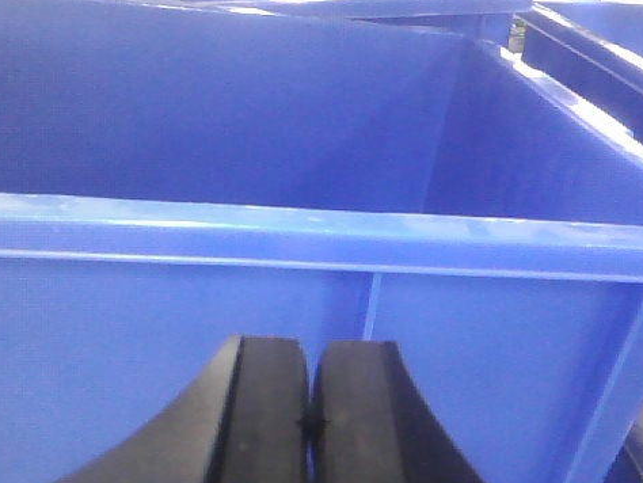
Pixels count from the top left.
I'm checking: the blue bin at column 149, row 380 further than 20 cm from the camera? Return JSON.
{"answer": true}
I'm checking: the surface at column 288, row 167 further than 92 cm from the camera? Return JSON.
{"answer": false}
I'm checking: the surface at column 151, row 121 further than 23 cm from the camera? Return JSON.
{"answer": true}
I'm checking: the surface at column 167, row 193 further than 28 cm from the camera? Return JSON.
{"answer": true}
